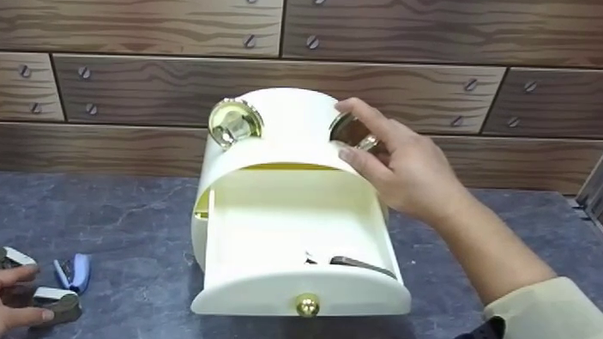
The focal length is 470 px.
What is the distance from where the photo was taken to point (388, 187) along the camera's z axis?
1.588 ft

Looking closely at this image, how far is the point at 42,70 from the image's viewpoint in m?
0.70

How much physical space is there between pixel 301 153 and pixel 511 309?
0.804 feet

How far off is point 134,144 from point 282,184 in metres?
0.36

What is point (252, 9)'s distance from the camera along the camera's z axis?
26.84 inches

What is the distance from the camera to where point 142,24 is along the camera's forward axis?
0.67 metres

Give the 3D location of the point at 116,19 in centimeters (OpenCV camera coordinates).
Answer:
(-27.1, -22.0, 66.5)

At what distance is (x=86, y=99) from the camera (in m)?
0.73

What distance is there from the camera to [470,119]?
838 millimetres

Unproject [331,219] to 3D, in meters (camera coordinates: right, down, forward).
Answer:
(0.032, 0.057, 0.533)

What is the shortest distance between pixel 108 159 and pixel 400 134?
545 mm

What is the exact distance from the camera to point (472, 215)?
1.465 ft

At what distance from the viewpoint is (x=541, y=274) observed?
41.7 cm

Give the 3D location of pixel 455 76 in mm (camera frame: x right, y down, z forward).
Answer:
(236, -144, 788)

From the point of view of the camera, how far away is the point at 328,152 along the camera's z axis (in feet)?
1.70
